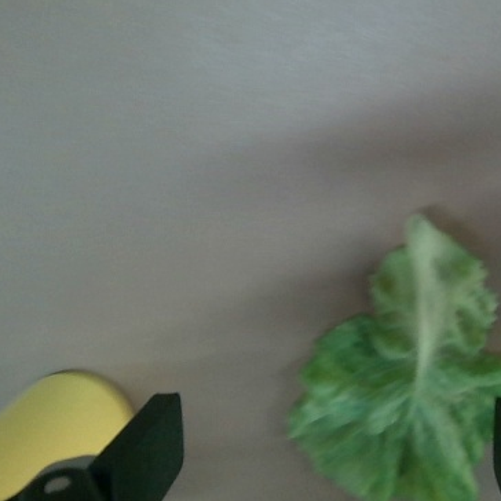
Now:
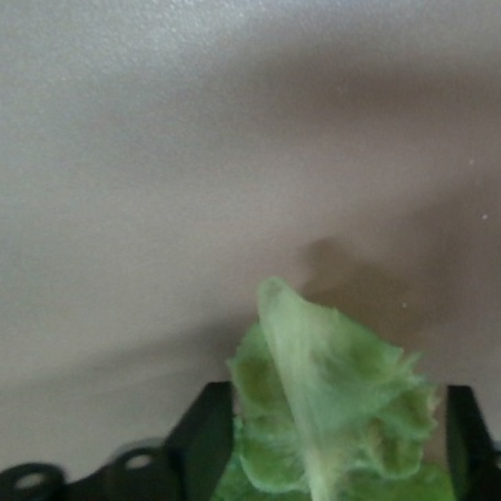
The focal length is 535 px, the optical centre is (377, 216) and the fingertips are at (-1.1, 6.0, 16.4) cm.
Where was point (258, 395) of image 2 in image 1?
[389, 297]
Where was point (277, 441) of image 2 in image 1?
[396, 328]
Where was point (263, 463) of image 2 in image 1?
[388, 341]
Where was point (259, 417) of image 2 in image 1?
[386, 314]
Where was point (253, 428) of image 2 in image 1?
[381, 321]
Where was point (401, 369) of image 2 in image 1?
[478, 277]
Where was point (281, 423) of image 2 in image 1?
[400, 316]
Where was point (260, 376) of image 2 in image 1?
[392, 285]
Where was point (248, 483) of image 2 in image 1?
[375, 358]
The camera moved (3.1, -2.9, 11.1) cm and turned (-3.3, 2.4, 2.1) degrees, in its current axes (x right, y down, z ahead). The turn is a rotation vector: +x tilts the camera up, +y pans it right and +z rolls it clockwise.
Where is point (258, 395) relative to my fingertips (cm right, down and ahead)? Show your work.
In image 1: (389, 297)
Lens distortion: small
Without the rotation = (389, 297) rotated by (3.3, -2.4, -2.1) degrees = (369, 266)
Shift in y = 266 - 395 = -129 px
Pixels from centre = 266 - 216 = 50 px
Depth = (focal length * move down - pixels from centre * move ahead) / shift = (535 * (-2.9) - 50 * 11.1) / (-129) = (-1551.5 - 555) / (-129) = -2106.5 / (-129) = 16.3 cm
Right of the camera = (x - centre x) * depth / focal length = (258 - 377) * 16.3 / 535 = -3.6 cm
Down from the camera = (y - centre y) * depth / focal length = (395 - 216) * 16.3 / 535 = 5.5 cm
Offset = (right, down, depth) - fingertips = (-3.6, 5.5, 16.3) - (-1.1, 6.0, 16.4) = (-2.5, -0.5, -0.1) cm
Between the fingers? maybe
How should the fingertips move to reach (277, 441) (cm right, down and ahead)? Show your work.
In image 1: (396, 328)
Lens distortion: small
Without the rotation = (396, 328) rotated by (3.3, -2.4, -2.1) degrees = (377, 296)
Shift in y = 296 - 441 = -145 px
Pixels from centre = 296 - 216 = 80 px
Depth = (focal length * move down - pixels from centre * move ahead) / shift = (535 * (-2.9) - 80 * 11.1) / (-145) = (-1551.5 - 888) / (-145) = -2439.5 / (-145) = 16.8 cm
Right of the camera = (x - centre x) * depth / focal length = (277 - 377) * 16.8 / 535 = -3.1 cm
Down from the camera = (y - centre y) * depth / focal length = (441 - 216) * 16.8 / 535 = 7.1 cm
Offset = (right, down, depth) - fingertips = (-3.1, 7.1, 16.8) - (-1.1, 6.0, 16.4) = (-2.0, 1.1, 0.4) cm
Between the fingers? maybe
